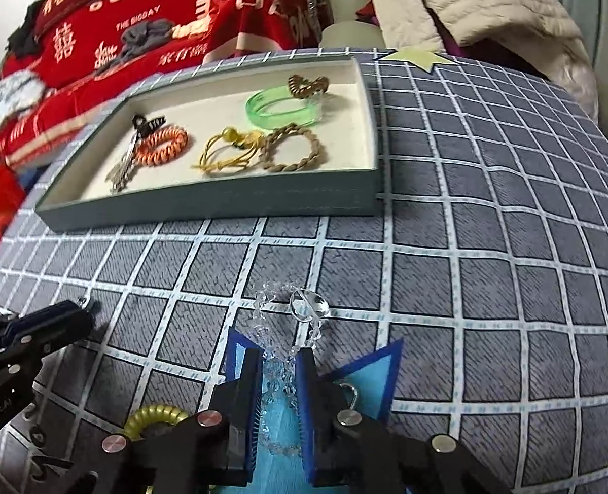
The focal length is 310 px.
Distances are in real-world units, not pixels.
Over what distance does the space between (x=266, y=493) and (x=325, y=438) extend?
0.224 feet

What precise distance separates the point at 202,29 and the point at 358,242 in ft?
4.66

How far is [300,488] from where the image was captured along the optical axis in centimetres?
10.3

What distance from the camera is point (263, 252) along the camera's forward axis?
18.2 centimetres

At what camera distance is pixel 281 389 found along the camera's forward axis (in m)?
0.13

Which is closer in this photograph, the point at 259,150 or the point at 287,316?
the point at 287,316

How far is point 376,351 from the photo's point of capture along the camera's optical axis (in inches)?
5.45

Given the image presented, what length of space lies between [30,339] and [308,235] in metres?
0.17

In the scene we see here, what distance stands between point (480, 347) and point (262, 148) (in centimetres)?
19.9

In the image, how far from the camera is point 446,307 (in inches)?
5.78

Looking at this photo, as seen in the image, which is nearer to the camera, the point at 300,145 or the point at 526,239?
the point at 526,239

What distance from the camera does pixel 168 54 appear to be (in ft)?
3.05

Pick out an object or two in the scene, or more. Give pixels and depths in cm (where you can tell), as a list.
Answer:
- tray [208, 206]: 19.4 cm
- clear crystal bead strand [308, 306]

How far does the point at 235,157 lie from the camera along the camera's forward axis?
22.0 centimetres

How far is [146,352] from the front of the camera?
15.0cm

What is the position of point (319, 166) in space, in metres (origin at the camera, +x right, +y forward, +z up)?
(0.012, 0.221, 0.058)

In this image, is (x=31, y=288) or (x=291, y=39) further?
(x=291, y=39)

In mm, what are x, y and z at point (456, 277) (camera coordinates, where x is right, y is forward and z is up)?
(84, 157, -15)
